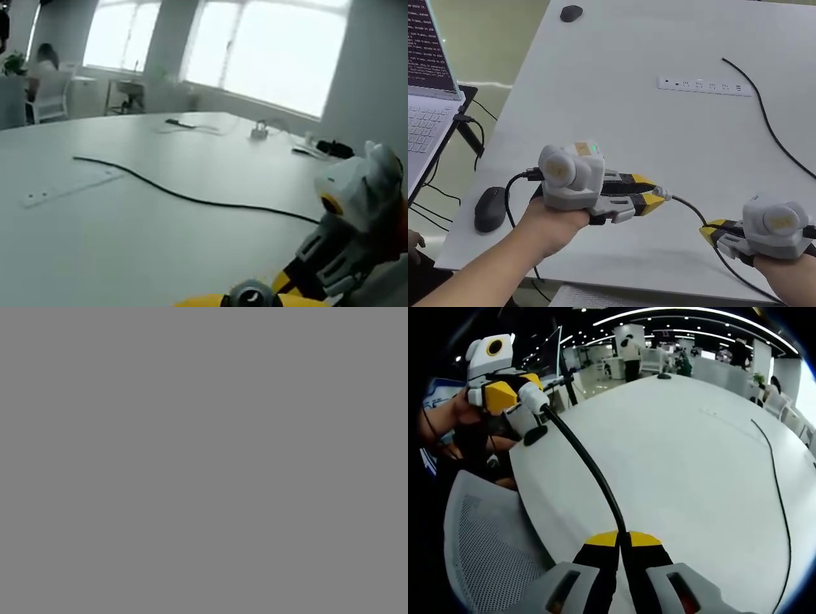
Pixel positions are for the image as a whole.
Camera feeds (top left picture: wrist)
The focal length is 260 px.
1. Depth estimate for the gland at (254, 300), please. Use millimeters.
Around 108 mm.
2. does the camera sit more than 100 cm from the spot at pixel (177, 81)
Yes.
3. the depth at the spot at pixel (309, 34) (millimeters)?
The spot at pixel (309, 34) sits about 2297 mm away.
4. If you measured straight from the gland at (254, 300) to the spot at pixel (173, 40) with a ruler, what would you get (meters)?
Best guess: 3.519 m.
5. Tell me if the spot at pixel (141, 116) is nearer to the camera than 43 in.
No.
